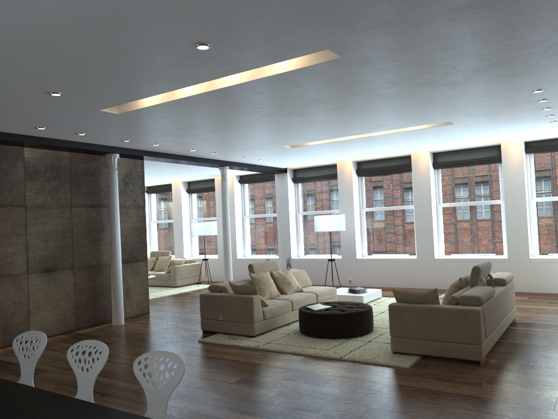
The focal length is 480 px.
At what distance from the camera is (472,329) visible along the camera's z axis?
16.7ft

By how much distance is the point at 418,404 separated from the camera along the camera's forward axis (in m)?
4.09

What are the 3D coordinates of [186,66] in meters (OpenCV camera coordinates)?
(-0.81, -1.26, 4.24)

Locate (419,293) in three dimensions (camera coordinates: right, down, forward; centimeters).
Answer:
(159, 96, 549)

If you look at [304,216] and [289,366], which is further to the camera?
[304,216]

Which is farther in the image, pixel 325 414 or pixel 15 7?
pixel 325 414

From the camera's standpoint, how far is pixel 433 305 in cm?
541

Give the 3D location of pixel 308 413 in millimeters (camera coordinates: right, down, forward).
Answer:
(246, 1689, 3999)

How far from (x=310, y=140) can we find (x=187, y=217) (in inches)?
292

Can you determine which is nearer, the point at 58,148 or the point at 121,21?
the point at 121,21

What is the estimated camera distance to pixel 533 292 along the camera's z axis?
9.43 m

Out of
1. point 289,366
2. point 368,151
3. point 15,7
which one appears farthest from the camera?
point 368,151

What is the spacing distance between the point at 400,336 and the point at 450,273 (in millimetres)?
5278

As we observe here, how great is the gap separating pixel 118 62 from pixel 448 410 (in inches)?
156

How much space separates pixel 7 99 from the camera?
5.00 m

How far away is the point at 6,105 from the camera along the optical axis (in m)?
5.25

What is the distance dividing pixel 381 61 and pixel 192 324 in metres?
5.30

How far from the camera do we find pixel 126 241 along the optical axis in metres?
8.70

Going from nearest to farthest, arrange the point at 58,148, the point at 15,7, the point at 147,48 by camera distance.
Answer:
the point at 15,7, the point at 147,48, the point at 58,148

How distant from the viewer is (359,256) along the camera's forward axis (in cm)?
1165

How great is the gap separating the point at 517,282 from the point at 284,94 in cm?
687

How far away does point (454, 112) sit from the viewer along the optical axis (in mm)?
6662

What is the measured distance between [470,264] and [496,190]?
1638 millimetres
